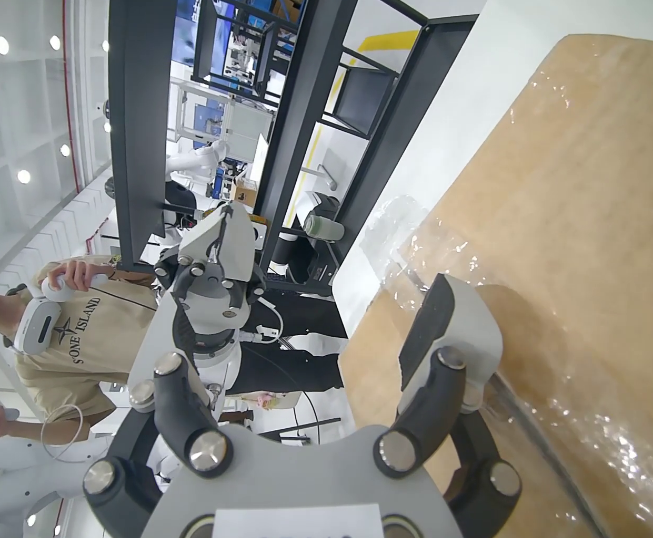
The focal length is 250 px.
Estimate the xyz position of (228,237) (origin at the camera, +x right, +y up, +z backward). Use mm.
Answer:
(-71, 19, -178)

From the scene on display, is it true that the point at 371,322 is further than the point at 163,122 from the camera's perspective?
No

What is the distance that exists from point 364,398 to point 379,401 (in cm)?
1.6

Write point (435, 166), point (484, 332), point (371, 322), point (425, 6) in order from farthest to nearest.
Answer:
1. point (425, 6)
2. point (435, 166)
3. point (371, 322)
4. point (484, 332)

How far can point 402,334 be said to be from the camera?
0.169m

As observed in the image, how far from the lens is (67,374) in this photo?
62.7 centimetres

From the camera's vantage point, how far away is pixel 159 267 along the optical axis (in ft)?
0.626

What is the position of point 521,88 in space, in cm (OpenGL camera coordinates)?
(22.2, 20.6, -28.6)

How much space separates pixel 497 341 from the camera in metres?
0.074

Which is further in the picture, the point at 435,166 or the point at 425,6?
the point at 425,6

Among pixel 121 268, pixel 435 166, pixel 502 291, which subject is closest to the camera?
pixel 502 291

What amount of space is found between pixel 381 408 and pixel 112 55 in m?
0.605

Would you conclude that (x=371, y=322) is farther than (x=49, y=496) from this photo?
No

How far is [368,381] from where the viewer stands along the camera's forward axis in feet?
0.626

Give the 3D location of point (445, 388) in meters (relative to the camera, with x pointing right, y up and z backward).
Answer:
(0.030, -0.031, -0.066)

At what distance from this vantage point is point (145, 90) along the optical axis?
48.4 cm

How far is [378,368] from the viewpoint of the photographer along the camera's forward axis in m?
0.185

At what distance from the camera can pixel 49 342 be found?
2.007 ft

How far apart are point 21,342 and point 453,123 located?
39.84 inches

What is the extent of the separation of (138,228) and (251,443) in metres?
0.703

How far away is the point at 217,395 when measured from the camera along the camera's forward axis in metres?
0.319

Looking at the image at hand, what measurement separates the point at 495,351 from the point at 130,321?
87.7 cm

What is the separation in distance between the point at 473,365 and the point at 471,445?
2.1cm
